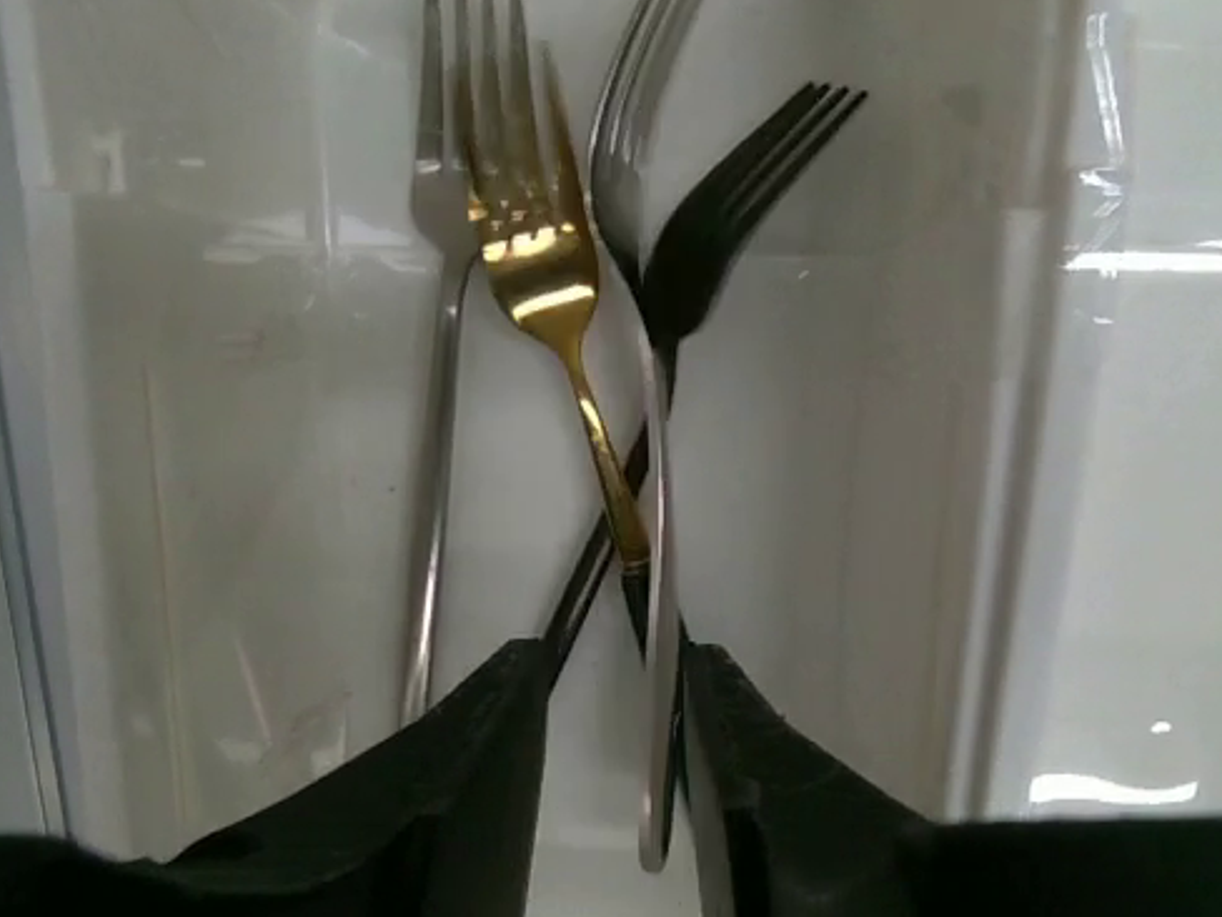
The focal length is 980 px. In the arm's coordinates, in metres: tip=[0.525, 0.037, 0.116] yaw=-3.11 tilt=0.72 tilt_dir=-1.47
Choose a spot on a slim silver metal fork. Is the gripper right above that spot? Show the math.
Slim silver metal fork: at (434, 179)
Where the gripper would land: (639, 570)
Error right in the picture ≈ -0.044 m
Error up in the picture ≈ 0.085 m
Picture right, in the arm's axes = (cos(yaw), sin(yaw)) = (cos(-3.11), sin(-3.11)) = (-1.000, -0.032)
Picture up, in the arm's axes = (-sin(yaw), cos(yaw)) = (0.032, -1.000)
Move = error right × picture right + error up × picture up = -0.044 × (-1.000, -0.032) + 0.085 × (0.032, -1.000) = (0.047, -0.084) m
Goal = tip + move = (0.525, 0.037) + (0.047, -0.084) = (0.572, -0.047) m
Distance to move = √(0.047² + (-0.084)²) = 0.096 m
Lined up (within 0.02 m)? 0.096 ≥ 0.02, so no
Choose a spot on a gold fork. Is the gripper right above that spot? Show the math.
Gold fork: at (542, 259)
Where the gripper would land: (639, 570)
Error right in the picture ≈ -0.020 m
Error up in the picture ≈ 0.068 m
Picture right, in the arm's axes = (cos(yaw), sin(yaw)) = (cos(-3.11), sin(-3.11)) = (-1.000, -0.032)
Picture up, in the arm's axes = (-sin(yaw), cos(yaw)) = (0.032, -1.000)
Move = error right × picture right + error up × picture up = -0.020 × (-1.000, -0.032) + 0.068 × (0.032, -1.000) = (0.022, -0.067) m
Goal = tip + move = (0.525, 0.037) + (0.022, -0.067) = (0.547, -0.030) m
Distance to move = √(0.022² + (-0.067)²) = 0.071 m
Lined up (within 0.02 m)? 0.071 ≥ 0.02, so no
